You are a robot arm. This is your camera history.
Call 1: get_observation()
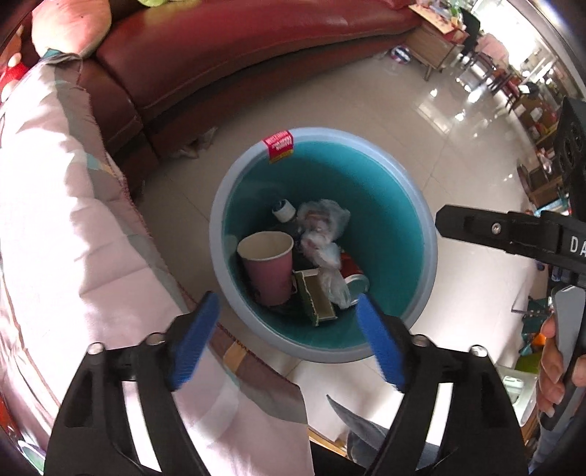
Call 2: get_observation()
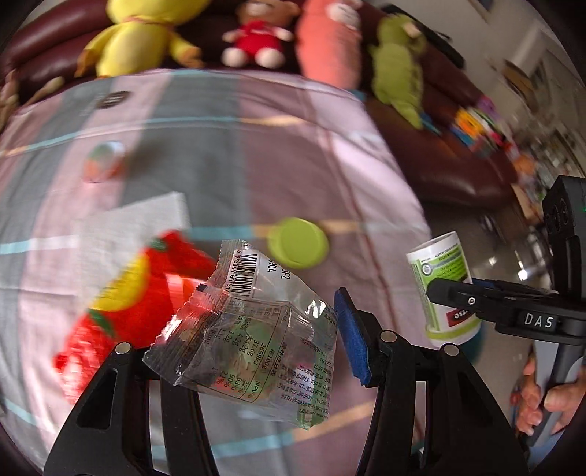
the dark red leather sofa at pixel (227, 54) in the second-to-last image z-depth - 13.7 inches
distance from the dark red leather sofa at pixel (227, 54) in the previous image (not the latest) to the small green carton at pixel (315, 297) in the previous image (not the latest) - 19.4 inches
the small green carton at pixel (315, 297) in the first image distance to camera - 10.3 inches
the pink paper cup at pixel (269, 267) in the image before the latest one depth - 10.5 inches
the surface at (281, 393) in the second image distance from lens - 2.6 inches
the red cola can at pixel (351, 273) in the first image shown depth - 11.0 inches
